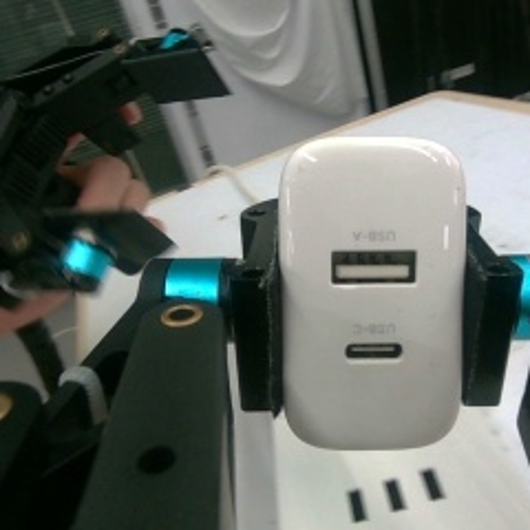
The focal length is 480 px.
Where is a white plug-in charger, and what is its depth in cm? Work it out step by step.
Pixel: (372, 191)
Endpoints: (372, 140), (372, 447)
Size in the image = 447 - 140 = 307 px
Physical size: about 5.8 cm
Depth = focal length * physical size / size in the image = 480 * 5.8 / 307 = 9.1 cm
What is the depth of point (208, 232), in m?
0.480
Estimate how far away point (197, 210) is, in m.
0.538
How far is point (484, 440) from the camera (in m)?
0.181
